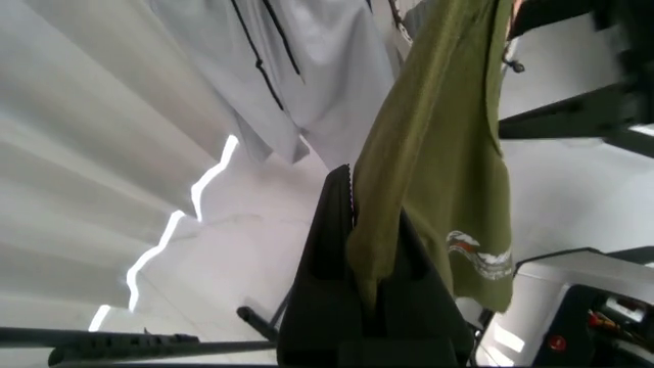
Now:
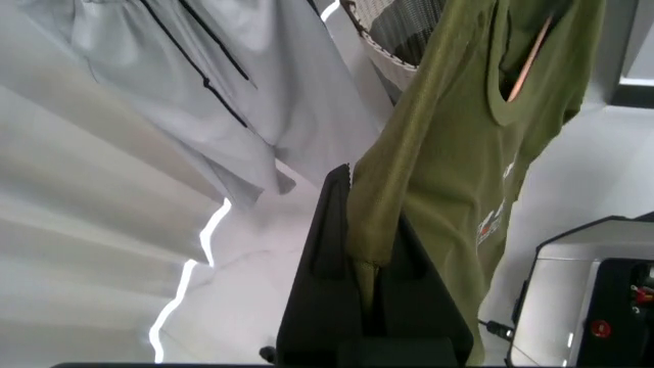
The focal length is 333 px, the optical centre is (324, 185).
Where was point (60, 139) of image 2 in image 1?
[71, 69]
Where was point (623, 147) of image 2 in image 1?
[608, 185]
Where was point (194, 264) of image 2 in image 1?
[182, 215]
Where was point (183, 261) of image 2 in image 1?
[171, 210]
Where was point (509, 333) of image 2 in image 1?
[477, 333]
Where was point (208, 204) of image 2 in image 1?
[206, 160]
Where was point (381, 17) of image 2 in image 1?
[415, 10]
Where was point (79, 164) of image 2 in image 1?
[86, 97]
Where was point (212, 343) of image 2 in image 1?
[189, 295]
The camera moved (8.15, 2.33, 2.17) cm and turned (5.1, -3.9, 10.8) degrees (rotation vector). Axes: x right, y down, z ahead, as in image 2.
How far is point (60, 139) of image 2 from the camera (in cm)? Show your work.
Match in image 1: (71, 69)
Lens distortion: small
With the camera's turn undone = (71, 69) rotated by (-5.1, 3.9, -10.8) degrees = (96, 149)
Parallax in x = 96 - 60 = 36 px
Pixels from centre = 96 - 324 = -228 px
Depth = (focal length · move right - pixels from centre · move ahead) / parallax = (333 · 8.15 - (-228) · 2.17) / 36 = (2713.95 - (-494.76)) / 36 = 3208.71 / 36 = 89.1 cm
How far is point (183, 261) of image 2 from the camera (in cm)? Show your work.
Match in image 1: (171, 210)
Lens distortion: small
With the camera's turn undone = (171, 210) rotated by (-5.1, 3.9, -10.8) degrees = (206, 265)
Parallax in x = 206 - 183 = 23 px
Pixels from centre = 206 - 324 = -118 px
Depth = (focal length · move right - pixels from centre · move ahead) / parallax = (333 · 8.15 - (-118) · 2.17) / 23 = (2713.95 - (-256.06)) / 23 = 2970.01 / 23 = 129.1 cm
